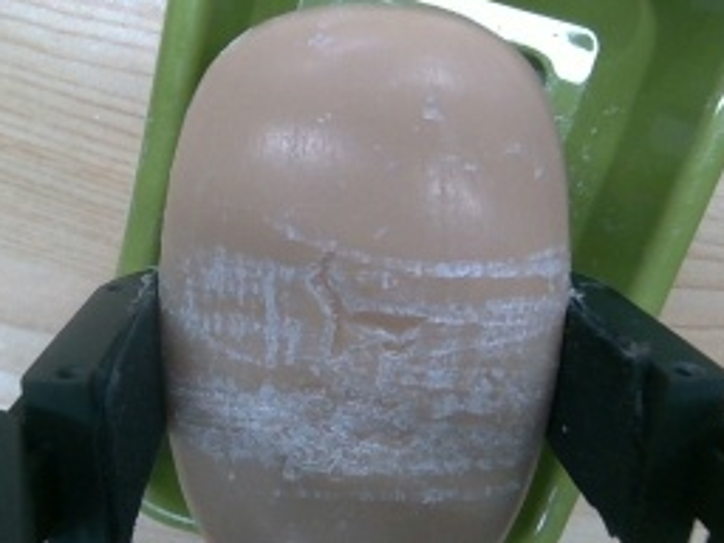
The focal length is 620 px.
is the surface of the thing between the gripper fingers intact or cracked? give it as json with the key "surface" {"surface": "cracked"}
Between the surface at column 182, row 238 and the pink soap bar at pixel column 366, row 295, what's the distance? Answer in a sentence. The distance separating the surface at column 182, row 238 and the pink soap bar at pixel column 366, row 295 is roughly 2.4 centimeters.
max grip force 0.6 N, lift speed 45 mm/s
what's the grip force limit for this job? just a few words 0.6 N max
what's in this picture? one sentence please a smooth, rounded tan object with white scuffs and a few cracks sits between two black gripper fingers, with a green tray and a light wood surface behind it.
